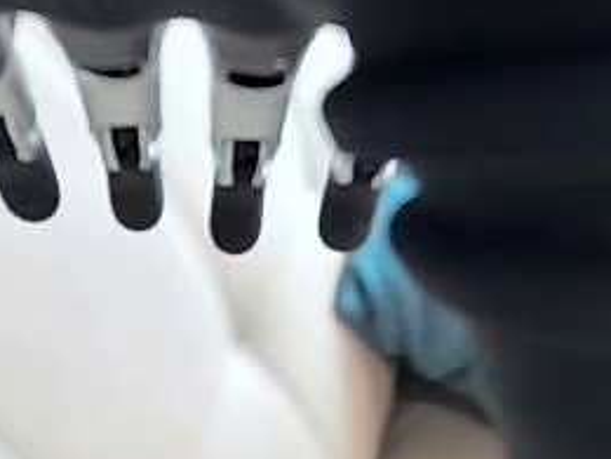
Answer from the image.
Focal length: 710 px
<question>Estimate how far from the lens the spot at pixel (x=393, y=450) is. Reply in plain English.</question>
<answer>It's about 74.6 cm away.</answer>
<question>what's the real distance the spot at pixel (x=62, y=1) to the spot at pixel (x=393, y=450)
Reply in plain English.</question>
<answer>Looks like 72.6 cm.</answer>
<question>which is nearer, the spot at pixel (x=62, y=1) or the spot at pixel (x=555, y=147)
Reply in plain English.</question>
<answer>The spot at pixel (x=555, y=147).</answer>
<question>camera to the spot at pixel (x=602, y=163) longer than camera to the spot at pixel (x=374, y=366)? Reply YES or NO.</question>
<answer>NO.</answer>
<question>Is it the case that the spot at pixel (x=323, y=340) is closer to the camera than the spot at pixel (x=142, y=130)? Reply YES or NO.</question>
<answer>NO.</answer>
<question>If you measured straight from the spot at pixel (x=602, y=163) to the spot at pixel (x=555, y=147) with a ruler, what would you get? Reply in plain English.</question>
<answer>Approximately 0.3 cm.</answer>
